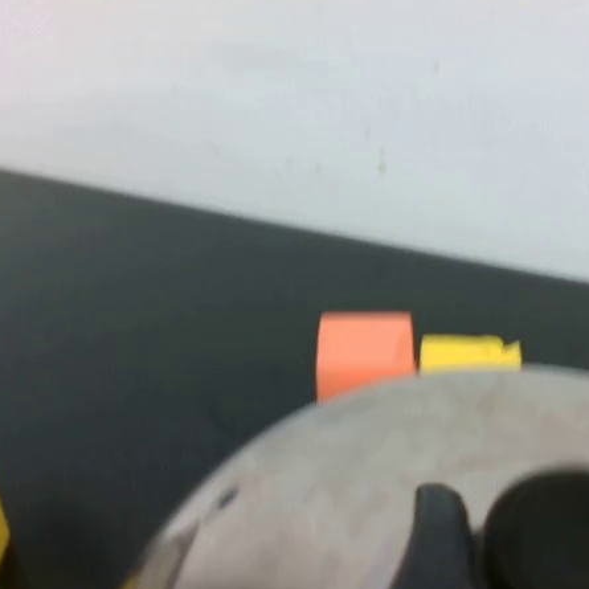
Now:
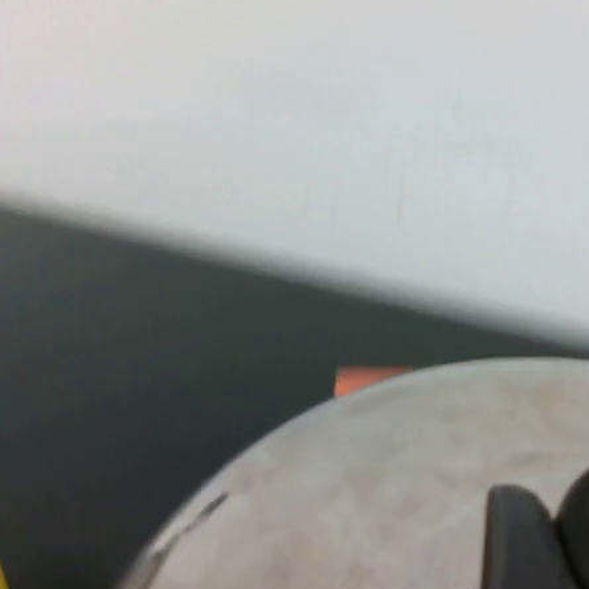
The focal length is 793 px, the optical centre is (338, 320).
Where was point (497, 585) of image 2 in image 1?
on the gripper
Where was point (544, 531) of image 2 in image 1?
on the gripper
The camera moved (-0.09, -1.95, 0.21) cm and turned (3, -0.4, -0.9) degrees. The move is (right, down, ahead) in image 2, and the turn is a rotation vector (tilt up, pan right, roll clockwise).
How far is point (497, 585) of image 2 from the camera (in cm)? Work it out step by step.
In image 1: it moves with the camera, so can't triangulate
Depth ~ 8.5 cm
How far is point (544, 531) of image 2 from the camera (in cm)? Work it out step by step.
In image 1: it moves with the camera, so can't triangulate
Depth ~ 9.6 cm
